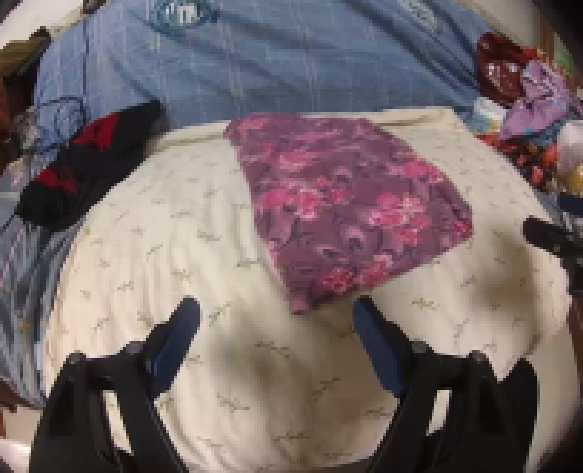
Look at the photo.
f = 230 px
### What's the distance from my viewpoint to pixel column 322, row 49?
350 millimetres

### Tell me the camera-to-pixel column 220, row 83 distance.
367 millimetres

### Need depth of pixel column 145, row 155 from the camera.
383 millimetres

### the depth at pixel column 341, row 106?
433 millimetres

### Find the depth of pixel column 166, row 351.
69 millimetres

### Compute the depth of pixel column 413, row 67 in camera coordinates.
378 millimetres

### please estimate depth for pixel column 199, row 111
392 millimetres

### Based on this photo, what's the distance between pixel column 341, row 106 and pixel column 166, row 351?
510 millimetres

